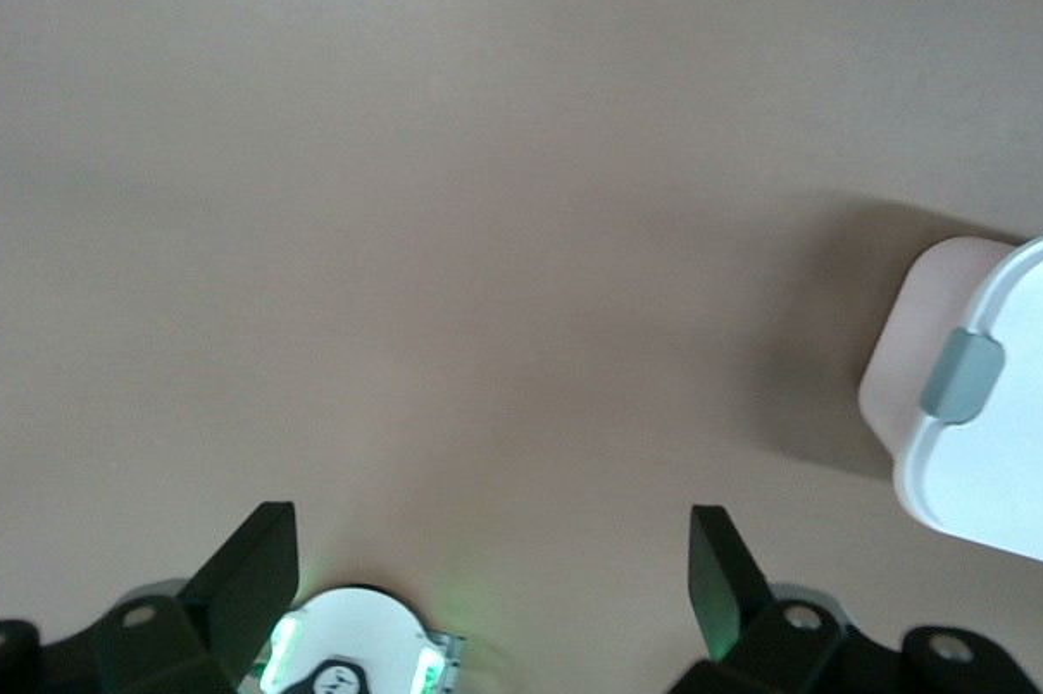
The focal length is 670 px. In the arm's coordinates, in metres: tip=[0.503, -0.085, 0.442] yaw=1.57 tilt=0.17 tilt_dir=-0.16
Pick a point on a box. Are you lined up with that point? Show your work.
Box: at (995, 402)
Going straight down, the gripper lands at: (536, 231)
Error right in the picture ≈ 0.323 m
Error up in the picture ≈ -0.099 m
Picture right, in the arm's axes = (cos(yaw), sin(yaw)) = (cos(1.57), sin(1.57)) = (0.001, 1.000)
Picture up, in the arm's axes = (-sin(yaw), cos(yaw)) = (-1.000, 0.001)
Move = error right × picture right + error up × picture up = 0.323 × (0.001, 1.000) + (-0.099) × (-1.000, 0.001) = (0.099, 0.323) m
Target = tip + move = (0.503, -0.085) + (0.099, 0.323) = (0.602, 0.238) m
Distance to move = √(0.099² + 0.323²) = 0.338 m
Lined up (within 0.02 m)? 0.338 ≥ 0.02, so no
